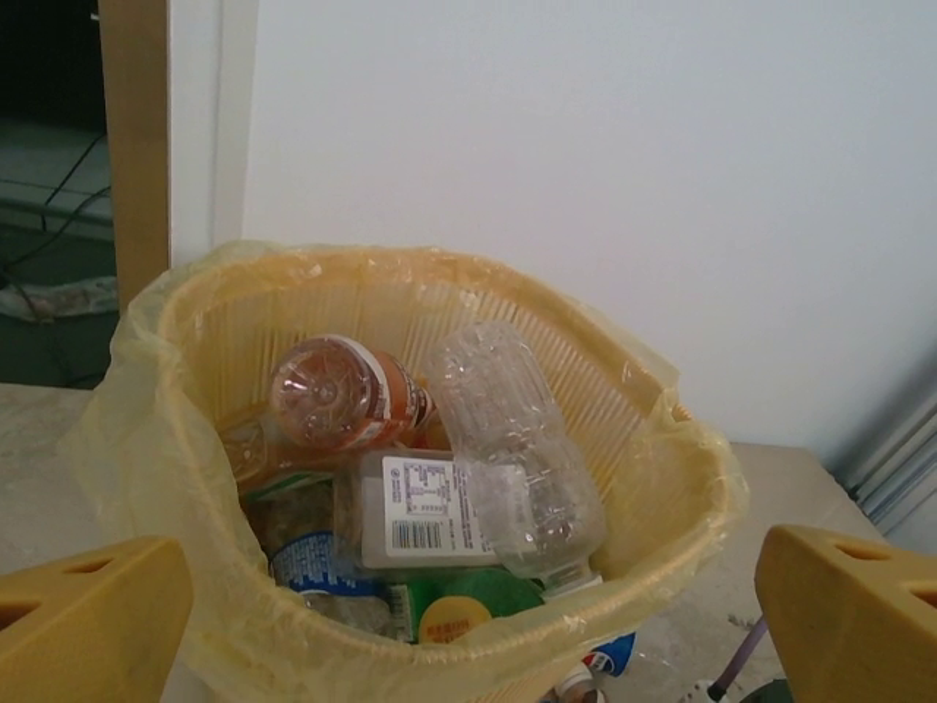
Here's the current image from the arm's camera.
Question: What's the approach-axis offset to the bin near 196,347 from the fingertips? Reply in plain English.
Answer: The bin lies ahead of the gripper tips, along the gripper axis, by 18.4cm.

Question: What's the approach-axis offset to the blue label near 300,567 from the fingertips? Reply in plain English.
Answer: The blue label near 300,567 lies ahead of the gripper tips, along the gripper axis, by 15.7cm.

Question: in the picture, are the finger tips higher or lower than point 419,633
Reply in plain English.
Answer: In the picture, the finger tips appear higher than point 419,633.

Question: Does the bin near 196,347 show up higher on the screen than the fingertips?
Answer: Yes.

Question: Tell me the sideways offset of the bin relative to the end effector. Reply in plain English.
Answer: The arm's lateral step to align the jaws with the bin is 13.5cm left.

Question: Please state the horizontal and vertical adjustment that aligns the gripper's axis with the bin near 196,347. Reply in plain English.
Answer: The alignment correction needed for the bin near 196,347 in the gripper frame is 13.5cm left and 5.2cm down.

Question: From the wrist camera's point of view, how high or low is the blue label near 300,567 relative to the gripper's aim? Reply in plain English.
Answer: On the wrist cam picture, the blue label near 300,567 is away from where the fingers aim, vertically, by 17.2cm down.

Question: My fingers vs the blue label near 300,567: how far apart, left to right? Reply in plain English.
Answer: The sideways correction needed to align the end effector with the blue label near 300,567 is 9.1cm left.

